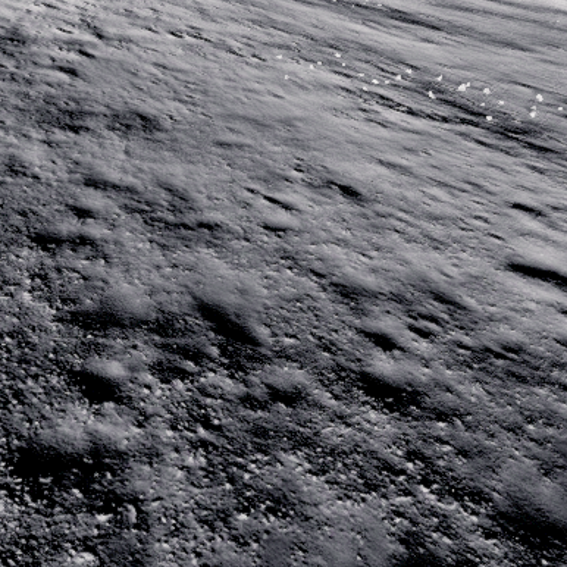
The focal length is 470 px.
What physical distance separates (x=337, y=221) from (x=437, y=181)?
4.23m

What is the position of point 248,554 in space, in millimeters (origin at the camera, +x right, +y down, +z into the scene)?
(-319, 2478, 4735)

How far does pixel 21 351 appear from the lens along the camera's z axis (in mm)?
6058

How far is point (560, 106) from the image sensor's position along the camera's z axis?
856 inches

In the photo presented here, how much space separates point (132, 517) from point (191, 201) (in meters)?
6.33

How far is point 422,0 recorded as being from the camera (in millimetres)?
46557

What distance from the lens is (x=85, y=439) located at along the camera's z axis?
5.33 meters

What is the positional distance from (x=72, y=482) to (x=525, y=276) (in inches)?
348

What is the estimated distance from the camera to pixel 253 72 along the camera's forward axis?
17.6 metres

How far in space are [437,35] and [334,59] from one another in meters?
15.2

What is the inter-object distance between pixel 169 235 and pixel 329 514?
541 centimetres

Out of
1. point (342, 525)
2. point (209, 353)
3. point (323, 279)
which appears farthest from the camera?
point (323, 279)

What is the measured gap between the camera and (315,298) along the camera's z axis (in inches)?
315

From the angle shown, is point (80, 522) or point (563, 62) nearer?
point (80, 522)

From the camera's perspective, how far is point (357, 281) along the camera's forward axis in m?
8.64

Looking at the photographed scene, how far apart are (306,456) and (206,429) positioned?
119cm

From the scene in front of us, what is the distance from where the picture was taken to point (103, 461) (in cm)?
517

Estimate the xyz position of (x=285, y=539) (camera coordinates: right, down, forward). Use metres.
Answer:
(0.02, 2.43, 4.90)

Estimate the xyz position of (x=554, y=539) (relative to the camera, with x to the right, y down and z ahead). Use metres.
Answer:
(2.92, 2.71, 5.42)

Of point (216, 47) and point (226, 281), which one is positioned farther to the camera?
point (216, 47)

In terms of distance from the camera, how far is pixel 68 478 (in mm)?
4977

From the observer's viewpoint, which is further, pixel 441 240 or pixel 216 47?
pixel 216 47

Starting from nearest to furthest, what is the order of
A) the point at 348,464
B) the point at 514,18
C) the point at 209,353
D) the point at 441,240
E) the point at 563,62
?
the point at 348,464, the point at 209,353, the point at 441,240, the point at 563,62, the point at 514,18
